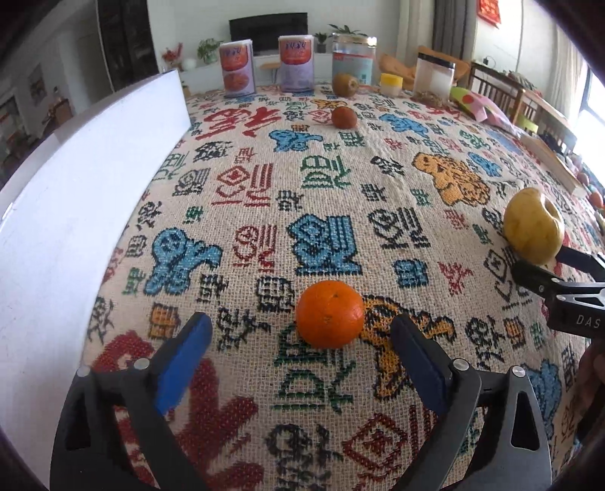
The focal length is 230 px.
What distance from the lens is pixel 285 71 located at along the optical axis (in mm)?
337

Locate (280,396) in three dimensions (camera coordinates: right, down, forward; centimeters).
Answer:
(-0.9, 7.0, 9.5)

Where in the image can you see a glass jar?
(354, 56)

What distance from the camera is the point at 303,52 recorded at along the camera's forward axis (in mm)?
300

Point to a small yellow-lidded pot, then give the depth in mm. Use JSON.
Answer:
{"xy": [391, 84], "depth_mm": 352}

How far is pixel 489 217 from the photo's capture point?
6.45 inches

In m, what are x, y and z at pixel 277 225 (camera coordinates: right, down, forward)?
(-0.015, -0.017, 0.161)

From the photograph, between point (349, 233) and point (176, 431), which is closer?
point (176, 431)

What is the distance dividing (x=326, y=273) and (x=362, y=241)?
1.36 inches

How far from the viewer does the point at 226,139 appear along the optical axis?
0.816ft

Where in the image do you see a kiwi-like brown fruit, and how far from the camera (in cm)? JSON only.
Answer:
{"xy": [344, 85], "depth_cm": 32.9}

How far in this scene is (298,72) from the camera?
332 millimetres

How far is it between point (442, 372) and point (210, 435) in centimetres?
10.6

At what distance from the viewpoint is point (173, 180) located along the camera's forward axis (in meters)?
0.204

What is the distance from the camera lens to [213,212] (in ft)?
0.560

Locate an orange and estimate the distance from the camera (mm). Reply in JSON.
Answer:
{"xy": [329, 315], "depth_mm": 96}

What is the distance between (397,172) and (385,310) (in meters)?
0.140

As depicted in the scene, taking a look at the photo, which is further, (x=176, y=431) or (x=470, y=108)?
(x=470, y=108)

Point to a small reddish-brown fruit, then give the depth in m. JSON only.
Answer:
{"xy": [344, 117], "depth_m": 0.243}

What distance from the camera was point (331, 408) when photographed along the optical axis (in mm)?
91

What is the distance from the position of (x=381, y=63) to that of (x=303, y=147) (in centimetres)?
200.2

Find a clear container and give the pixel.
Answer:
[433,77]

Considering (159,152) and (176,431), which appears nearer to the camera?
(176,431)
